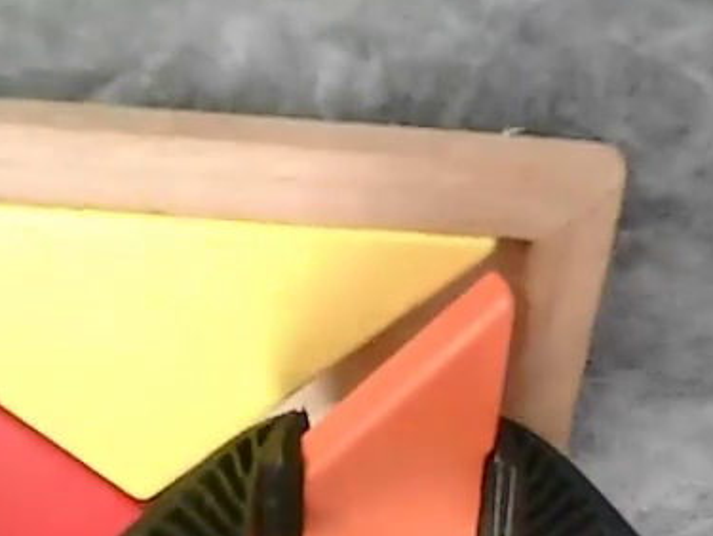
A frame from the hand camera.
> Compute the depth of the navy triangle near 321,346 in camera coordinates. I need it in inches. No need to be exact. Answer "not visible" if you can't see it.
not visible
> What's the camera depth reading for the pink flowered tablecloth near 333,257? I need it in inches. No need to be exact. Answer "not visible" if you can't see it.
not visible
